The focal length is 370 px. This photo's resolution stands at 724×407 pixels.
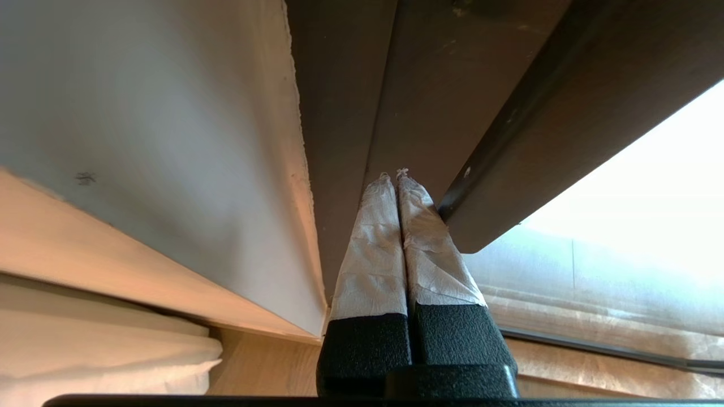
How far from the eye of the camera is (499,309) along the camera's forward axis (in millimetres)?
1149

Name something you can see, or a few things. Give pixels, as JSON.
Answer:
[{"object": "raised handle bar", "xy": [509, 141]}]

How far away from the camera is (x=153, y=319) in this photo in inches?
26.94

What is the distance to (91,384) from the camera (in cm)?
47.8

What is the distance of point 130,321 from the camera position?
601 mm

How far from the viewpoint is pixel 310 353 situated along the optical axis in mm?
1048

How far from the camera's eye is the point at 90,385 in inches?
18.70
